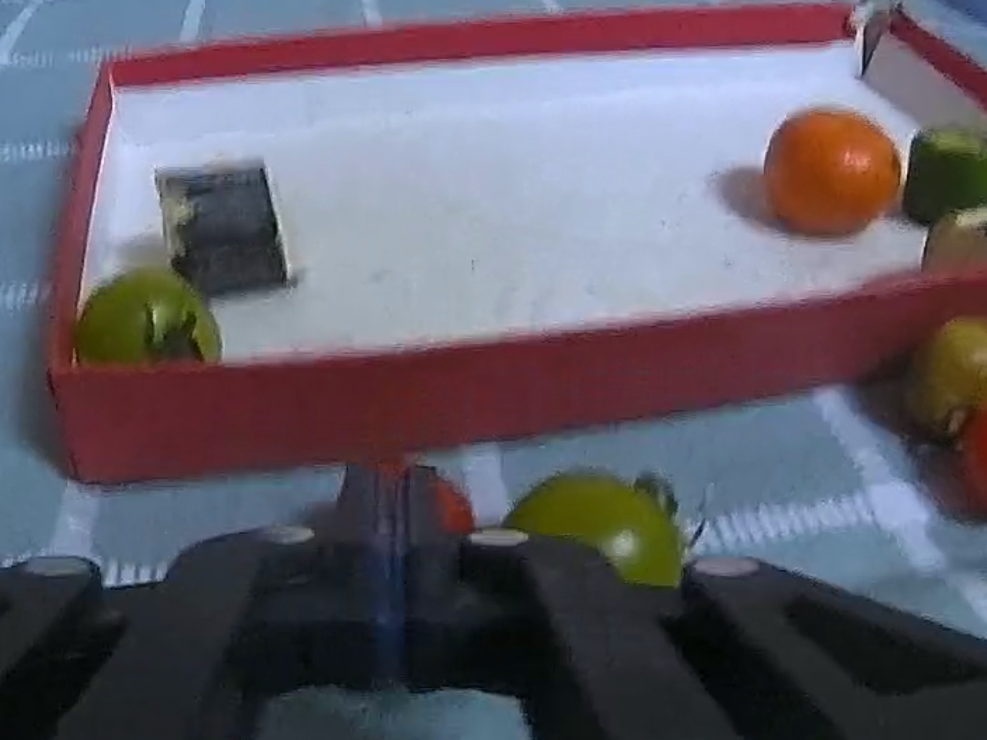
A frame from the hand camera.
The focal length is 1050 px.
If the picture were mirrored top-to-bottom, would the yellow-green fruit at (961, 374) then sit nearer the top edge than the dark block at (223, 222)? Return JSON. Answer: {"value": "yes"}
Suppose the green tomato at (146, 319) gets packed so it sits right over the yellow-green fruit at (961, 374). In the photo, does the green tomato at (146, 319) move right or left? Return JSON. Answer: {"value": "right"}
Looking at this photo, which side of the green tomato at (146, 319) holds the yellow-green fruit at (961, 374), left or right? Return JSON. Answer: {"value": "right"}
Swinging the camera left or right: which one points it more at the dark block at (223, 222)? Return JSON. Answer: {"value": "left"}
If y increases upward from the bottom of the image, is the y of the yellow-green fruit at (961, 374) minus the y of the dark block at (223, 222) negative or positive? Return JSON. Answer: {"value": "negative"}
